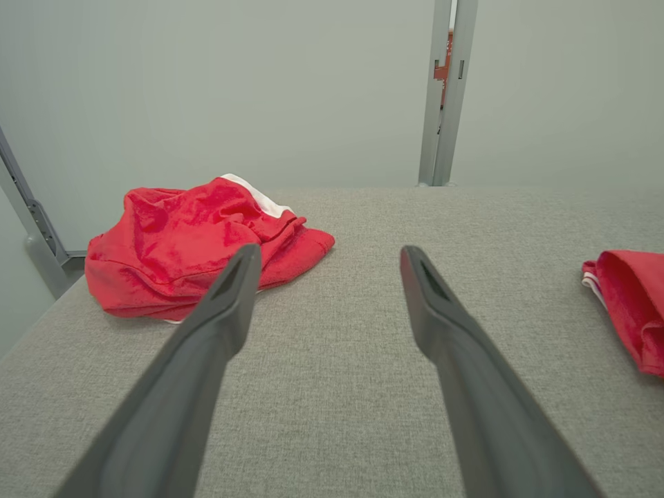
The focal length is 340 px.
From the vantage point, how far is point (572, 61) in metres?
0.65

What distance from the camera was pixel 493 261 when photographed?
0.31m

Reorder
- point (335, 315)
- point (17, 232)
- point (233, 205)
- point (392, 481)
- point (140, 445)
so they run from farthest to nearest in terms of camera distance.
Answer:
point (17, 232) → point (233, 205) → point (335, 315) → point (392, 481) → point (140, 445)

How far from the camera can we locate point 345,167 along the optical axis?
772 mm

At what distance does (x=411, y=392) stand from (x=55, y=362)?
0.857ft

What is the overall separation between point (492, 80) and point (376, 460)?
729 millimetres

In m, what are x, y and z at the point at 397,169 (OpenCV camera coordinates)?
(0.151, -0.183, 0.777)

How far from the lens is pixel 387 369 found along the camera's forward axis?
0.22 m

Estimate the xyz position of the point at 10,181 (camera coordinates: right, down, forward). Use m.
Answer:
(-0.607, -0.127, 0.591)

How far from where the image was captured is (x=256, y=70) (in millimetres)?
662

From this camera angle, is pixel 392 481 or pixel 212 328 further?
pixel 392 481

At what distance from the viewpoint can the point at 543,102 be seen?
68.9 centimetres

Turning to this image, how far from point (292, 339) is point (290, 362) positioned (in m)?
0.02

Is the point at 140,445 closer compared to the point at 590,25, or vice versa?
the point at 140,445

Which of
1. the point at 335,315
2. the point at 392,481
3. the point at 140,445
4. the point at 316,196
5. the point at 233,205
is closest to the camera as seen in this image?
the point at 140,445

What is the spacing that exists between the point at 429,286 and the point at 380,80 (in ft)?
2.25

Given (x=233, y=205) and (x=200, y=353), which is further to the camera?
(x=233, y=205)

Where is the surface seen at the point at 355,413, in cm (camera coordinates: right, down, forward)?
(1.4, 9.8, 20.3)

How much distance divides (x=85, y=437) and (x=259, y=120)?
0.65 metres

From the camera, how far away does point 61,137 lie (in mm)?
726

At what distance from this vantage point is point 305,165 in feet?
2.52

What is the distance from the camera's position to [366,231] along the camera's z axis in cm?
36.0

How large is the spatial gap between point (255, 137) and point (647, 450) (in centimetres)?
74.1
